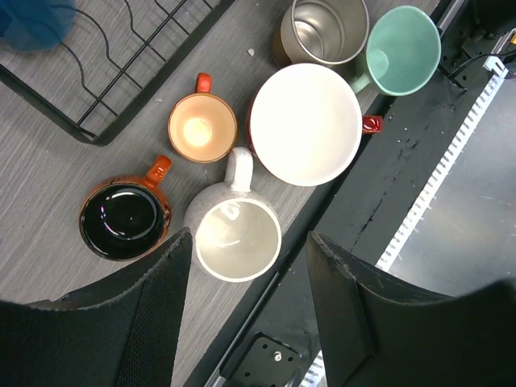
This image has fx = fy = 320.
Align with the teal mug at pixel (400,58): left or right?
Right, no doubt.
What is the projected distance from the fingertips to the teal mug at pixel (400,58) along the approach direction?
About 28.4 cm.
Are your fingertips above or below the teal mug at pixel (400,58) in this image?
In the image, the fingertips are below the teal mug at pixel (400,58).
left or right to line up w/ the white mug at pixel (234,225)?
Pretty sure it's left.
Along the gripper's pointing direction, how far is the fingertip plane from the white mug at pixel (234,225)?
The white mug at pixel (234,225): 12.2 cm.
